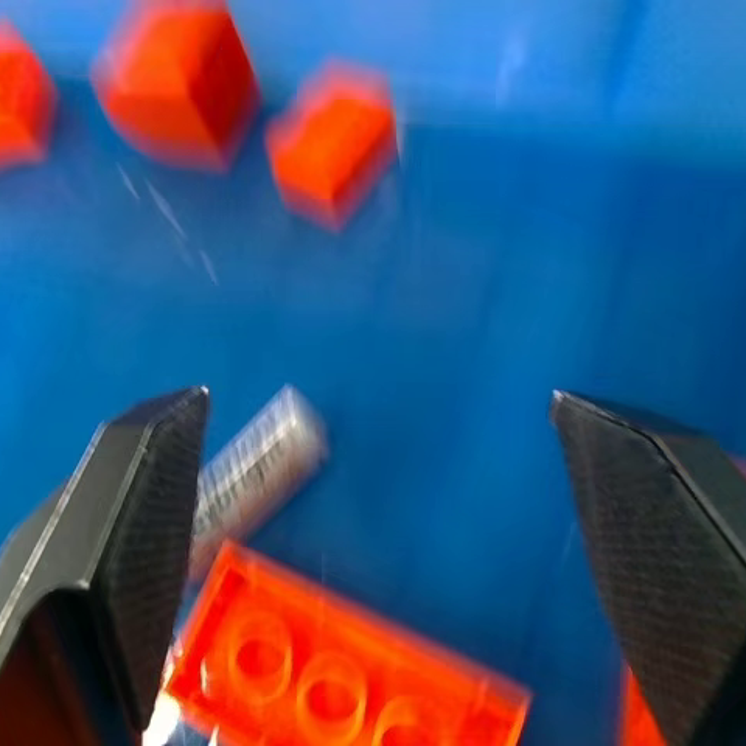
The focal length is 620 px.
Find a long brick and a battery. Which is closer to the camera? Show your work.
Long brick: pixel (344, 670), depth ≈ 10.3 cm
Battery: pixel (252, 467), depth ≈ 13.3 cm
Compare the depths: 10.3 < 13.3
Closer: long brick
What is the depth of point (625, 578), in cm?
7.9
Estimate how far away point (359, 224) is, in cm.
15.7
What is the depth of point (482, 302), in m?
0.14
